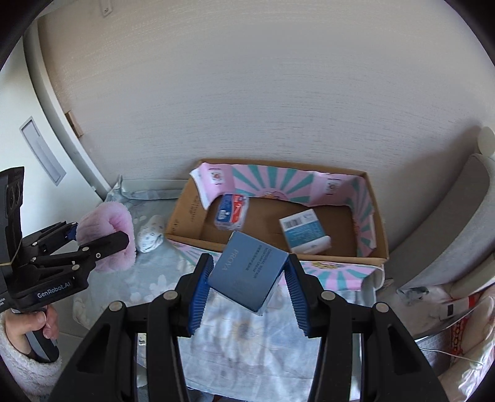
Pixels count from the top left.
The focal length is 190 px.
Seen from the camera, of the blue carton seen at (x=247, y=274) and the white-and-blue carton seen at (x=305, y=231) the further one is the white-and-blue carton.
To fit around the red-and-blue packet seen at (x=231, y=210), the fingers should spread 5.4 cm.
